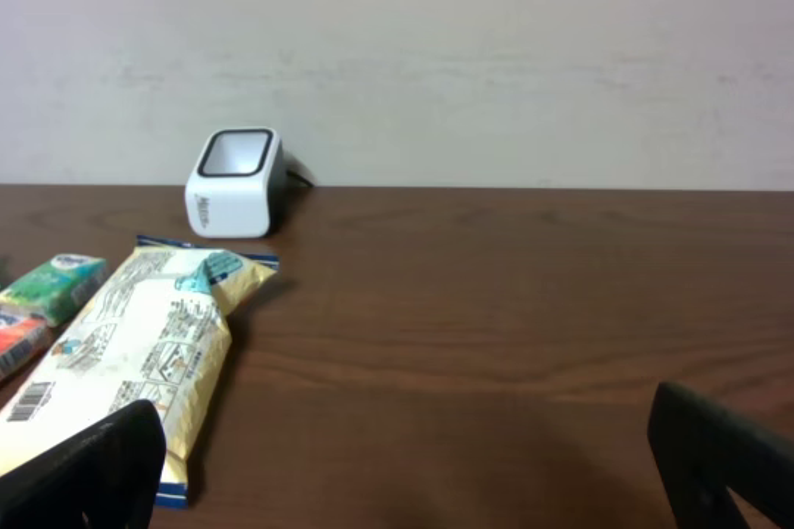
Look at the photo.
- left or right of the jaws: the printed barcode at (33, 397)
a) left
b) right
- a
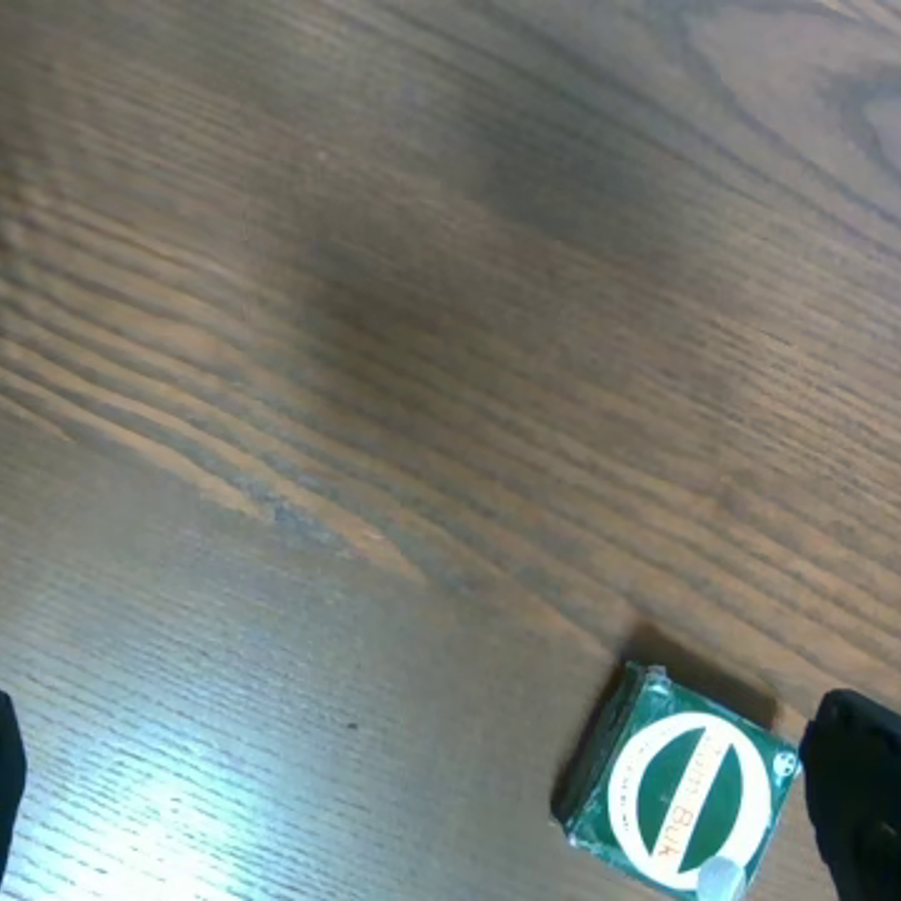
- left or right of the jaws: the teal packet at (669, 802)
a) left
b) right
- b
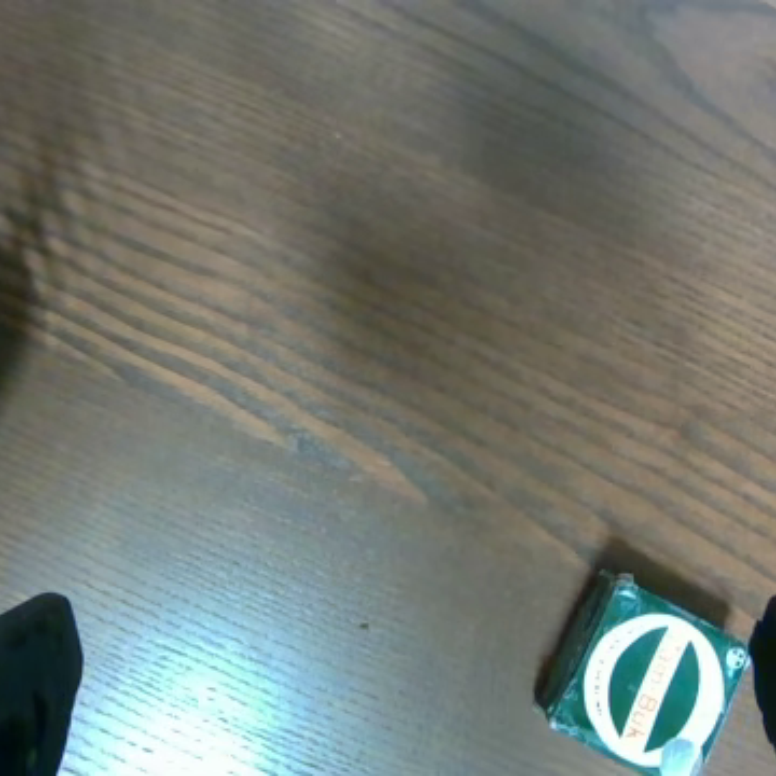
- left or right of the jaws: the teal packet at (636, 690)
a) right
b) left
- a
